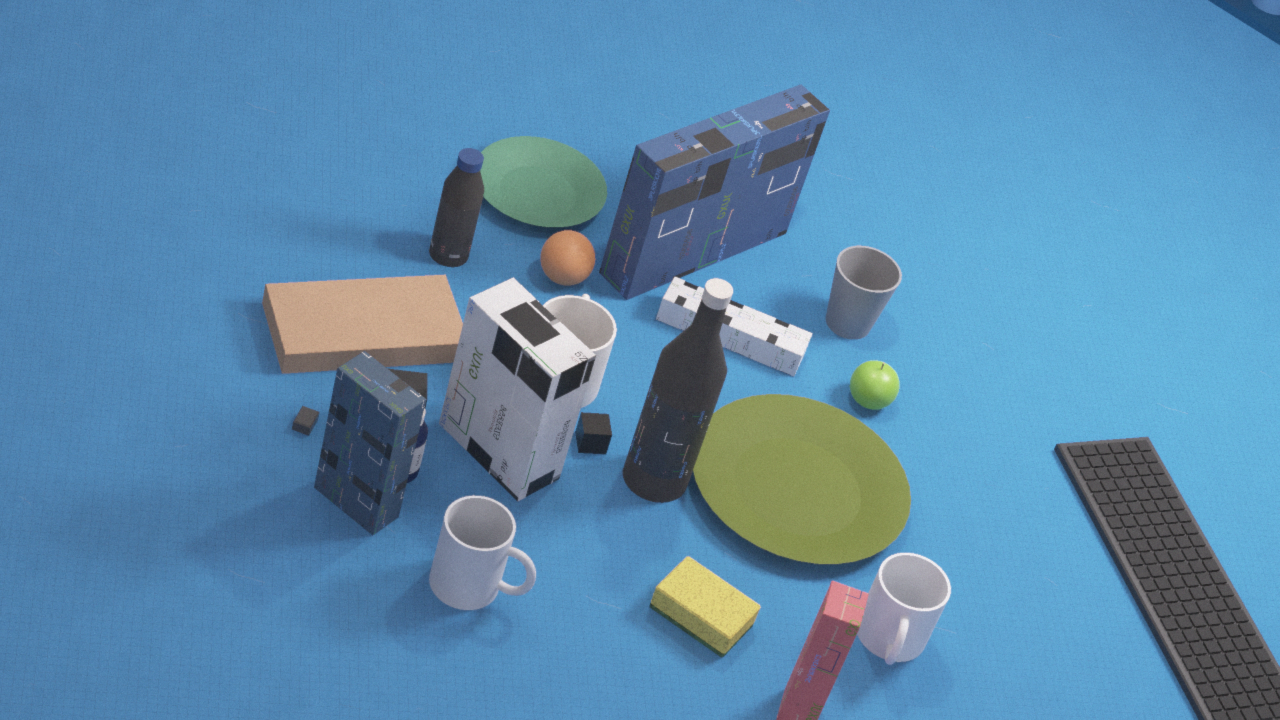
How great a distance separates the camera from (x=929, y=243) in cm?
316.4

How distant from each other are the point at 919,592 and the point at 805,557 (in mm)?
132

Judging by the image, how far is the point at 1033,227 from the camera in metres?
3.238

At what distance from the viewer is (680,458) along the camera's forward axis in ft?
8.787

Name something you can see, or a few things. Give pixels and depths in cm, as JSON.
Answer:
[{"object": "box", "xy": [712, 190], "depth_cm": 291.1}, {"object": "bottle", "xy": [680, 403], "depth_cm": 261.7}]

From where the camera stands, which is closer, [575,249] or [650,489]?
[650,489]

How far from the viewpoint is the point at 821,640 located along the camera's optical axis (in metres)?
2.442

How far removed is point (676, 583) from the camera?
8.531 feet

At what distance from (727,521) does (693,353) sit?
22.4cm

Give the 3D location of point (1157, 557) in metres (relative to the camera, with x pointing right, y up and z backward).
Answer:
(0.605, -0.231, -2.820)

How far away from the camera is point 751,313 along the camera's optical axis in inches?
115.43

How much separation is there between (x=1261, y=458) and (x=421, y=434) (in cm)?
108.6

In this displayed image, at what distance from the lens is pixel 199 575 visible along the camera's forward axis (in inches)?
98.73

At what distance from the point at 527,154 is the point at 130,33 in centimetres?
53.4

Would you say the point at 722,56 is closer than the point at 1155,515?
No

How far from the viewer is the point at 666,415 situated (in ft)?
8.644

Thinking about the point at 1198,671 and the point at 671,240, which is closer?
the point at 1198,671

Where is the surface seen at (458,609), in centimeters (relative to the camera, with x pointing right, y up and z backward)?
(-19.2, -26.4, -255.3)
